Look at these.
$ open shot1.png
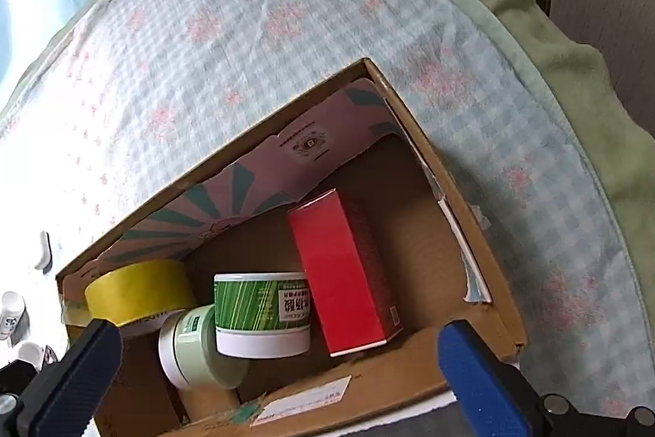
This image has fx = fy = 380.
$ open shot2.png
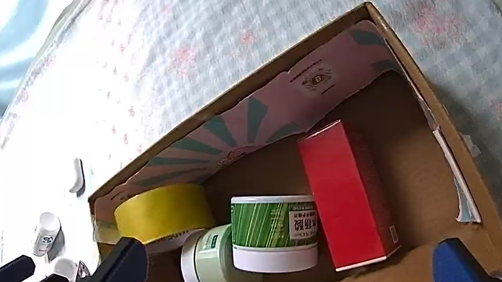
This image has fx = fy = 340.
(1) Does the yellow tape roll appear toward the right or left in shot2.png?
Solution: left
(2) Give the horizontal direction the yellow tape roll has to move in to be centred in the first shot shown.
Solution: right
